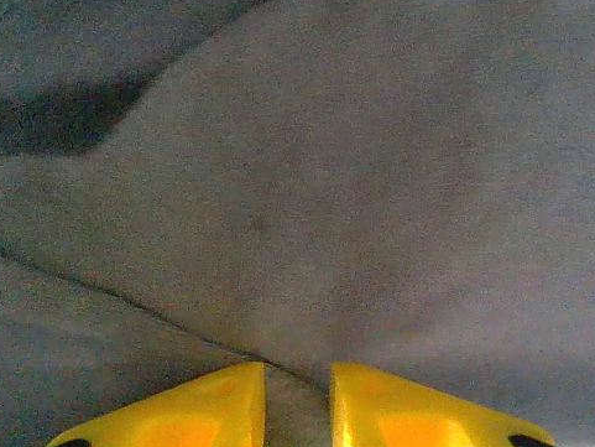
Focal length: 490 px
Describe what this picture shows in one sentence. A dim, grainy close-up shows a greyish, fabric-like surface with a thin dark line across it and a darker patch at the upper left, with two yellow gripper fingers at the bottom edge.
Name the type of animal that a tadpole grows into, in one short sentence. A tadpole grows into an amphibian, such as a frog or toad.
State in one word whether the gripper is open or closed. Open
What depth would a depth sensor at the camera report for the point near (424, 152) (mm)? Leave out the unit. 79
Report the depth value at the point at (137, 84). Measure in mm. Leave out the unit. 65
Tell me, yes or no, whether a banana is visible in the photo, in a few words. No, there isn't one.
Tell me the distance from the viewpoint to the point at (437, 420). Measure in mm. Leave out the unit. 71
